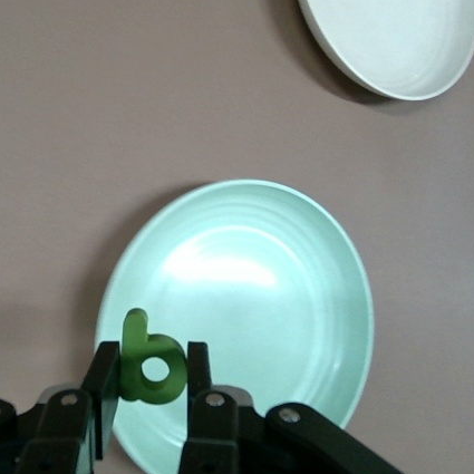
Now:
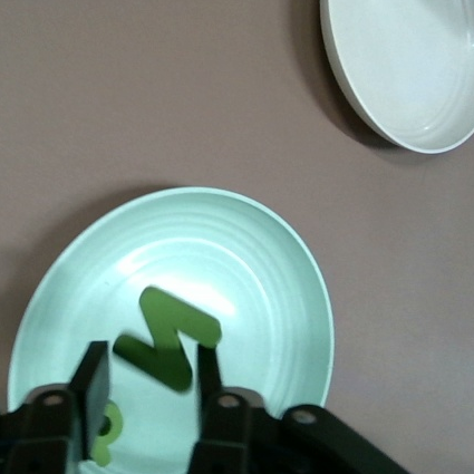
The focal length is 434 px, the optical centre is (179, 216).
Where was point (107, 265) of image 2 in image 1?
[156, 267]
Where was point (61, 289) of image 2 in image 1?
[124, 296]
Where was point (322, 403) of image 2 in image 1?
[370, 346]
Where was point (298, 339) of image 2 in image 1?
[336, 295]
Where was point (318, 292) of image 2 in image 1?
[346, 250]
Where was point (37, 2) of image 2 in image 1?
[44, 52]
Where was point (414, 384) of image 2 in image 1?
[453, 313]
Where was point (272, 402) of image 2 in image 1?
[325, 354]
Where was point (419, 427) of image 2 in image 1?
[466, 351]
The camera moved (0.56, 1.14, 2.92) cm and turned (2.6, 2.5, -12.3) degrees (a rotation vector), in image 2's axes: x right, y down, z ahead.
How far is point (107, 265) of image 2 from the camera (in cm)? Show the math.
Same point in image 1: (156, 267)
Lens distortion: small
Corrected for the turn = (156, 267) rotated by (-2.6, -2.5, 12.3) degrees = (124, 279)
Disparity in x = 124 - 107 = 17 px
Pixels from centre = 124 - 179 = -55 px
Depth = (focal length × move right - pixels from centre × move ahead) / disparity = (434 × 0.56 - (-55) × 2.92) / 17 = (243.04 - (-160.6)) / 17 = 403.64 / 17 = 23.7 cm
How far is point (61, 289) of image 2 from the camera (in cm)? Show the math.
Same point in image 1: (124, 296)
Lens distortion: small
Corrected for the turn = (124, 296) rotated by (-2.6, -2.5, 12.3) degrees = (86, 301)
Disparity in x = 86 - 61 = 25 px
Pixels from centre = 86 - 179 = -93 px
Depth = (focal length × move right - pixels from centre × move ahead) / disparity = (434 × 0.56 - (-93) × 2.92) / 25 = (243.04 - (-271.56)) / 25 = 514.6 / 25 = 20.6 cm
